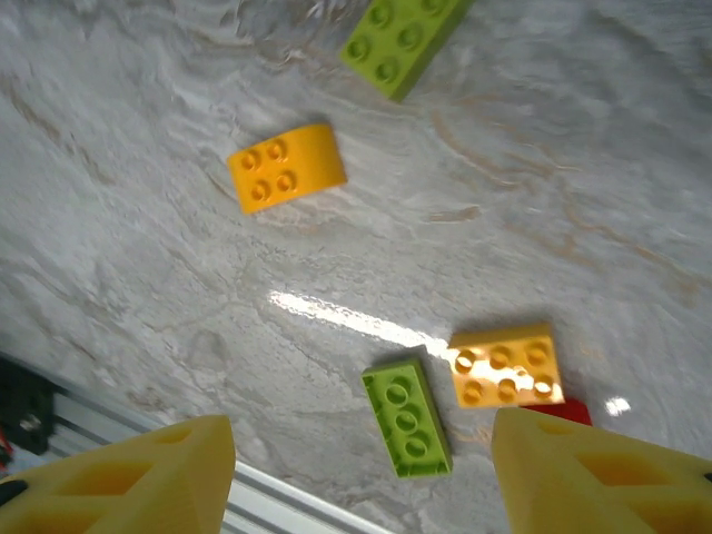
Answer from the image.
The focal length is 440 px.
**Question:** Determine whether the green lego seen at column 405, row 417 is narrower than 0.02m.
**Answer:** nope

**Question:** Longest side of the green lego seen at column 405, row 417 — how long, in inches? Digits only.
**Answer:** 2.6

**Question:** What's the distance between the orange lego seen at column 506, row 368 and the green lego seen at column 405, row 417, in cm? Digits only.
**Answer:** 6.7

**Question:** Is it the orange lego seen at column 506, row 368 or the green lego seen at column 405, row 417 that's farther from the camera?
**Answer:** green lego

